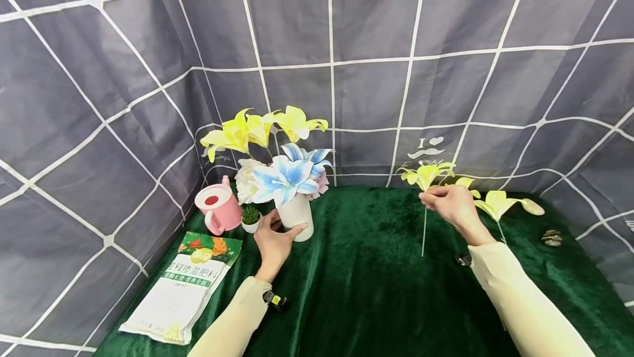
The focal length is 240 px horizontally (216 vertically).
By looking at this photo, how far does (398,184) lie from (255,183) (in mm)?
469

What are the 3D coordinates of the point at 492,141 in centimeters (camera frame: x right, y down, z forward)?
(41.6, -9.4, 54.6)

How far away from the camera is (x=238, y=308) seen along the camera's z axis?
427 millimetres

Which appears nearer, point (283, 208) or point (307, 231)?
point (283, 208)

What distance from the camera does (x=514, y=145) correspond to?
54.7 centimetres

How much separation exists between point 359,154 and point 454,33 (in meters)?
0.324

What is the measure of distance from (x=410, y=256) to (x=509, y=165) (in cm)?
35.5

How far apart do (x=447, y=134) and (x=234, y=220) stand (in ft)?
1.984

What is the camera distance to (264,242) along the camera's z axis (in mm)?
503

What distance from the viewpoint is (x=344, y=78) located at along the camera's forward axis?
51.6cm

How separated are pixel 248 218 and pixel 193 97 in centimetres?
36.9

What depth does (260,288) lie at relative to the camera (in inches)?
17.74

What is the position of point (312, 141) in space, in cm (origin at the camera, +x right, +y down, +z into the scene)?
(-0.3, -11.0, 62.5)

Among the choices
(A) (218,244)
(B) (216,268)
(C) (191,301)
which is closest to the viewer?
(C) (191,301)

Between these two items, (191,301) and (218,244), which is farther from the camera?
(218,244)

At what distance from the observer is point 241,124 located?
1.356ft

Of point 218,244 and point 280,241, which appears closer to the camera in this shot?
point 280,241

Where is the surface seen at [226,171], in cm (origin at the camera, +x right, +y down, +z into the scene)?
(-29.3, -2.7, 79.1)

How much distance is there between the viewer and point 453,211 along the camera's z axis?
1.470 feet

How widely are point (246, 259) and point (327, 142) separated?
15.25 inches

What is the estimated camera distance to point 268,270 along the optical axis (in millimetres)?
474

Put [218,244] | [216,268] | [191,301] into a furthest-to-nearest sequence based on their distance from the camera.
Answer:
1. [218,244]
2. [216,268]
3. [191,301]

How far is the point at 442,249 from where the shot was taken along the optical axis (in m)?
0.559
